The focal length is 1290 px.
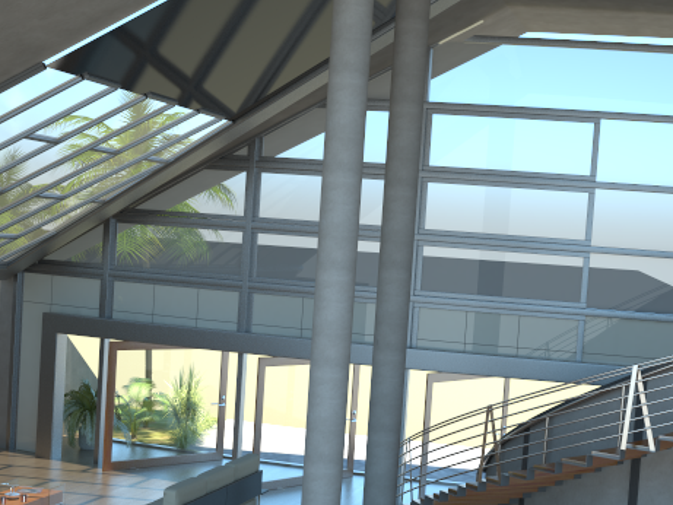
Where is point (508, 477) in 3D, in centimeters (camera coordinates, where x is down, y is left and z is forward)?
(229, -175, 1297)

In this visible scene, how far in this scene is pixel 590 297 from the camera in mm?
17906

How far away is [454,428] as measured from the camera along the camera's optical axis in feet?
60.8

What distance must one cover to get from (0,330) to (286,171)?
5705 mm

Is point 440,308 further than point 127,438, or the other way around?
point 127,438

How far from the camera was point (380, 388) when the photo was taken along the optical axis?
47.6ft

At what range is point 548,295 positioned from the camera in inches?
710

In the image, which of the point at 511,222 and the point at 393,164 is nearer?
the point at 393,164

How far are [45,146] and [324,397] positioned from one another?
5.33 m

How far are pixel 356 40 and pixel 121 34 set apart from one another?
2.43 m

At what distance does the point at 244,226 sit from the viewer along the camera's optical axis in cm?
1934

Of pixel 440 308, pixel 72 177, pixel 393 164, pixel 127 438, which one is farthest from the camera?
pixel 127 438

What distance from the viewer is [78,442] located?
22194 millimetres

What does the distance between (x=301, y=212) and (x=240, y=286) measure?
1.45 metres

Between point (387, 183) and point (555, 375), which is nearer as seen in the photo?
point (387, 183)

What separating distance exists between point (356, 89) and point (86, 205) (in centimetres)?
780

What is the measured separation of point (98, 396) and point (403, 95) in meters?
8.36

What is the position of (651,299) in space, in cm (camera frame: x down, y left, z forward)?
(65, -439, 1775)

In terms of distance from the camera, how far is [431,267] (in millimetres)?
18449

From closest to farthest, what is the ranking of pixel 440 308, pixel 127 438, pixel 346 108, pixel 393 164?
pixel 346 108 → pixel 393 164 → pixel 440 308 → pixel 127 438

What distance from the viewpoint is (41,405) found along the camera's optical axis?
20.6m

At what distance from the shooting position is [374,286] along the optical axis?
61.4 ft

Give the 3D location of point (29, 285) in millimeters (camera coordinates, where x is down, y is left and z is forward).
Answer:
(542, 4839, 21118)
